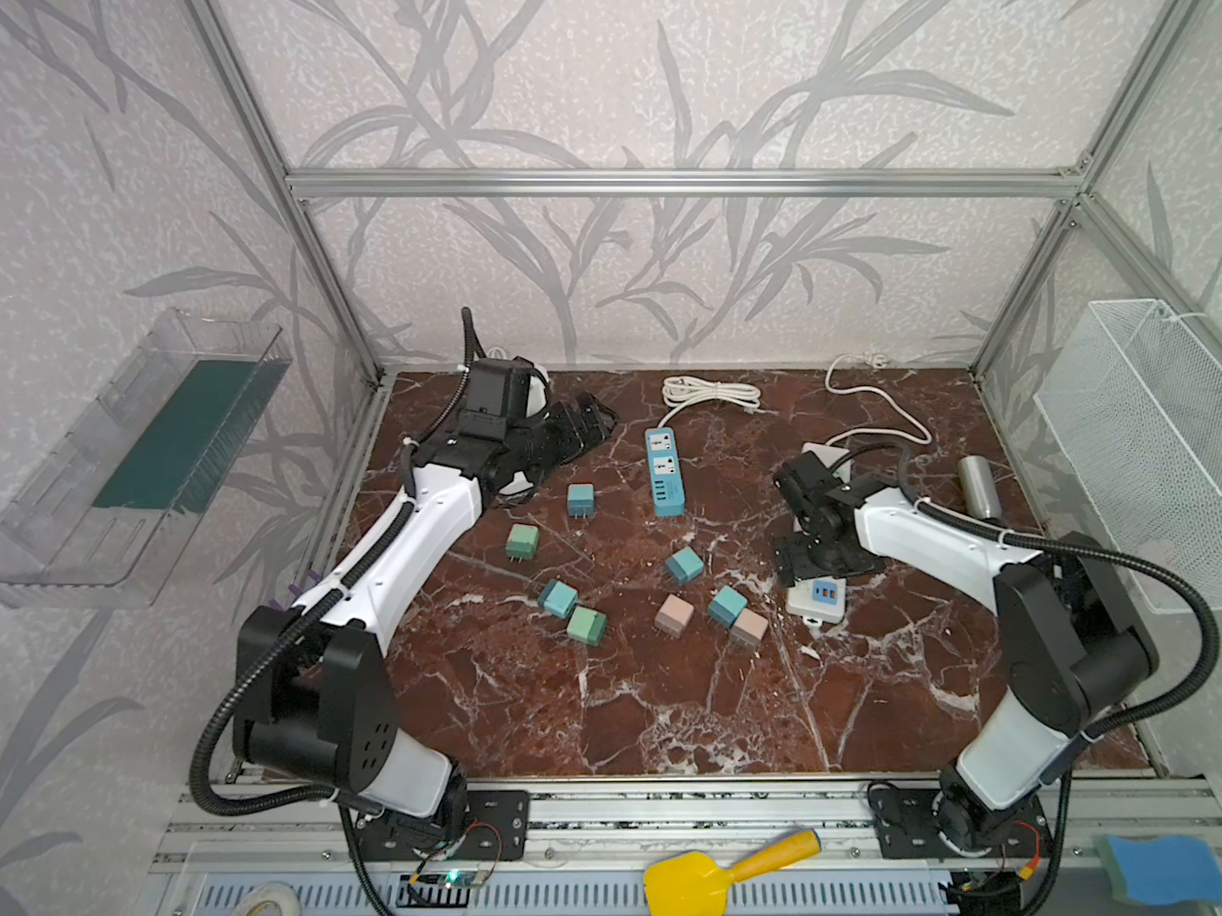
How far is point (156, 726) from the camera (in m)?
0.747
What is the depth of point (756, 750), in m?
0.816
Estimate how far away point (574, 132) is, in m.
0.936
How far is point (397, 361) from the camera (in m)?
1.279
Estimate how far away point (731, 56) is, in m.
0.859
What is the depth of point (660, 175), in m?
0.980
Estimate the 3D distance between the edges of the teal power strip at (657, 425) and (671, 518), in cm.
16.7
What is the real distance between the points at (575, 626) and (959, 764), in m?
0.490
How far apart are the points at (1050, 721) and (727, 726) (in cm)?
42.8
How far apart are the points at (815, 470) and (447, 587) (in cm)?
57.2
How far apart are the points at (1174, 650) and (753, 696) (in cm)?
55.3
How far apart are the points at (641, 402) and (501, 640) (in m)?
0.494
